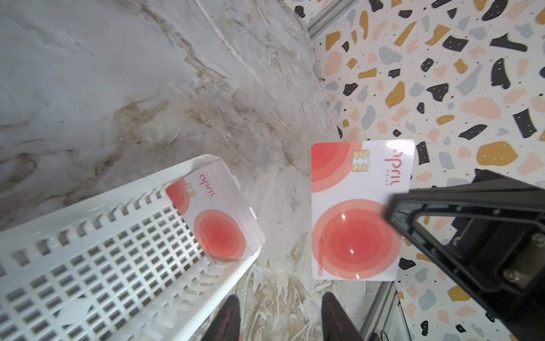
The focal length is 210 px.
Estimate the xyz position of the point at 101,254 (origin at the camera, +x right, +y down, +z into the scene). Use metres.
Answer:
(-0.123, 0.057, 0.156)

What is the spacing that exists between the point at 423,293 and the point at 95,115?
2.519ft

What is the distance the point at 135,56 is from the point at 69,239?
16.9 cm

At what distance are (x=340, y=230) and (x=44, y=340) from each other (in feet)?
0.620

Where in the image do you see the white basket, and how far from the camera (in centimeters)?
(79, 266), 14.6 centimeters

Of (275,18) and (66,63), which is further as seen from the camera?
(275,18)

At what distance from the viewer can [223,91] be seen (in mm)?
304

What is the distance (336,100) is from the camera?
2.183ft

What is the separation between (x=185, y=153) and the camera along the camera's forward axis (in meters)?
0.234

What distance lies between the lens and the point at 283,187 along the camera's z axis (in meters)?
0.340

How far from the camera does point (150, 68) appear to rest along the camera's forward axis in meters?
0.235

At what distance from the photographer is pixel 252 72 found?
1.202 feet

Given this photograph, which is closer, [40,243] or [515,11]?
[40,243]

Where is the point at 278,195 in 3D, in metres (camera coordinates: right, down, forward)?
(0.010, 0.037, 0.324)

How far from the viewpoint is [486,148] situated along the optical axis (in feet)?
1.533

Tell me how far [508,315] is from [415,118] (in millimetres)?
545

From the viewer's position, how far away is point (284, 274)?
0.285 meters

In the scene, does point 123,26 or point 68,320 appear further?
point 123,26
